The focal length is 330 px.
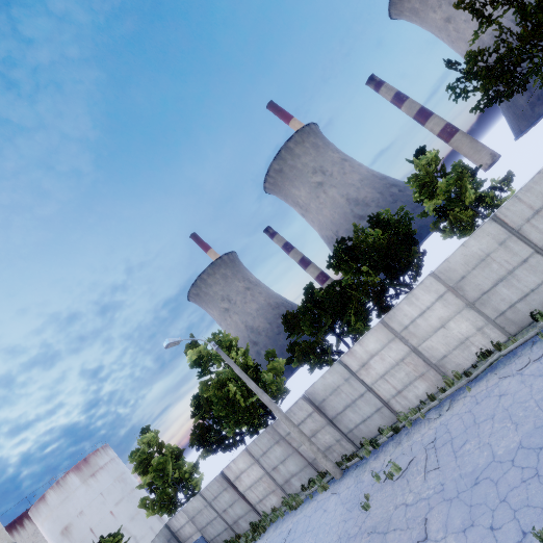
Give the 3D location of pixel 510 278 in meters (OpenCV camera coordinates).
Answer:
(8.73, 0.27, 12.55)

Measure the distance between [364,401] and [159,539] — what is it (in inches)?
769

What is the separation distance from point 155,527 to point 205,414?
120ft

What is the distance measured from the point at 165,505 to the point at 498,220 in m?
28.3

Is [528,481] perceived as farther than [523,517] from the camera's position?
Yes

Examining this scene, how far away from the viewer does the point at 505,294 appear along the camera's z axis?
12.7 metres

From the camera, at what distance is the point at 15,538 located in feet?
213

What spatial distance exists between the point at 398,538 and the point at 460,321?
7897 millimetres

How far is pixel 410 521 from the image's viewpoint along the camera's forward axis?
31.9ft

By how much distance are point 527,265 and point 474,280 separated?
5.54 feet

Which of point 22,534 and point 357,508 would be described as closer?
point 357,508

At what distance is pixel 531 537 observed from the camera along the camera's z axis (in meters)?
6.59

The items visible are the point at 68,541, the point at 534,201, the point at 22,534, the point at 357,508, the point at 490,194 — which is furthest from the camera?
the point at 22,534

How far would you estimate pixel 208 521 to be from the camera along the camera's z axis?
2232 cm

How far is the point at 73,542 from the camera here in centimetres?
4506

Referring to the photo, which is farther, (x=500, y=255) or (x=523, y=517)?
(x=500, y=255)

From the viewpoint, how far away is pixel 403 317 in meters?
14.5

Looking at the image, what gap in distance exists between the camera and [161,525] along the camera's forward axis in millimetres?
50293

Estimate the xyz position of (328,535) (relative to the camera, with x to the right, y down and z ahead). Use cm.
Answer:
(214, 1010, 1280)

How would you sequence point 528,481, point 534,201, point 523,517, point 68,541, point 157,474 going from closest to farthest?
point 523,517
point 528,481
point 534,201
point 157,474
point 68,541

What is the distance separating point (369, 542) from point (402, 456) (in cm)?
337

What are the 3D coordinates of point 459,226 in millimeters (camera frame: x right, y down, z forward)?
(9325, -2232, 16965)

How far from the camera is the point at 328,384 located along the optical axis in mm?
16604
